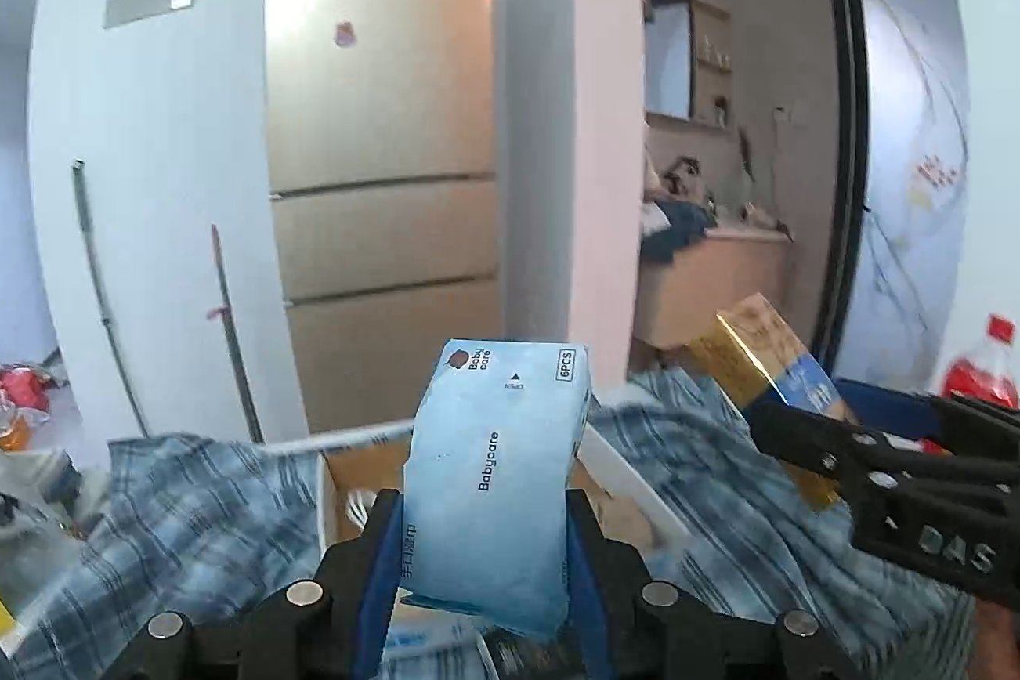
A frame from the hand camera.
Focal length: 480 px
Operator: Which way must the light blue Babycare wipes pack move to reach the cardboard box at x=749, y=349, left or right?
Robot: right
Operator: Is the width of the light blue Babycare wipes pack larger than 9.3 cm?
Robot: nope
